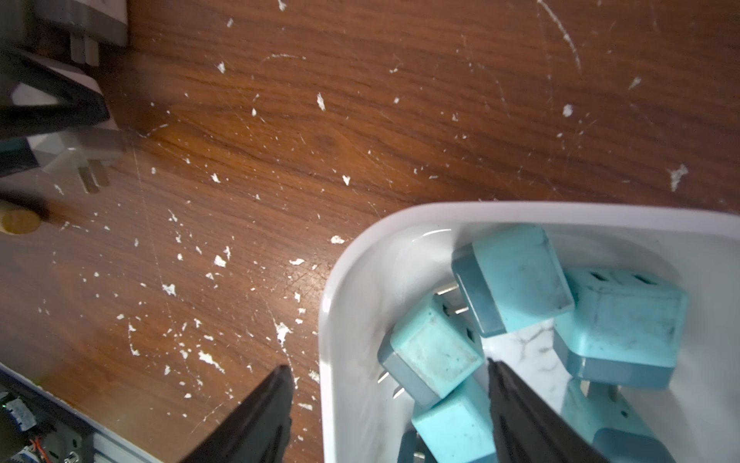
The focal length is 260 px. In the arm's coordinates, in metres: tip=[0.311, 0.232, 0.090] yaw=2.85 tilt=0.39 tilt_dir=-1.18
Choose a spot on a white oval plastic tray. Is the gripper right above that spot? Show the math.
White oval plastic tray: at (620, 246)
Where the gripper would land: (404, 302)
Offset right in the picture ≈ 0.107 m
Offset up in the picture ≈ 0.039 m
Picture right, in the arm's axes = (cos(yaw), sin(yaw)) = (cos(2.85), sin(2.85)) = (-0.958, 0.287)
Picture up, in the arm's axes = (-sin(yaw), cos(yaw)) = (-0.287, -0.958)
Move = offset right * picture right + offset up * picture up = 0.107 * (-0.958, 0.287) + 0.039 * (-0.287, -0.958) = (-0.114, -0.007) m
New position = tip + move = (0.311, 0.232) + (-0.114, -0.007) = (0.197, 0.225) m
Distance to move = sqrt((-0.114)^2 + (-0.007)^2) = 0.114 m
Lined up (within 0.02 m)? 0.114 >= 0.02, so no
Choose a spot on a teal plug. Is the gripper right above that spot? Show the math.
Teal plug: at (507, 271)
Where the gripper would land: (404, 302)
Offset right in the picture ≈ 0.050 m
Offset up in the picture ≈ 0.031 m
Picture right, in the arm's axes = (cos(yaw), sin(yaw)) = (cos(2.85), sin(2.85)) = (-0.958, 0.287)
Picture up, in the arm's axes = (-sin(yaw), cos(yaw)) = (-0.287, -0.958)
Move = offset right * picture right + offset up * picture up = 0.050 * (-0.958, 0.287) + 0.031 * (-0.287, -0.958) = (-0.057, -0.015) m
New position = tip + move = (0.311, 0.232) + (-0.057, -0.015) = (0.254, 0.217) m
Distance to move = sqrt((-0.057)^2 + (-0.015)^2) = 0.059 m
Lined up (within 0.02 m)? 0.059 >= 0.02, so no
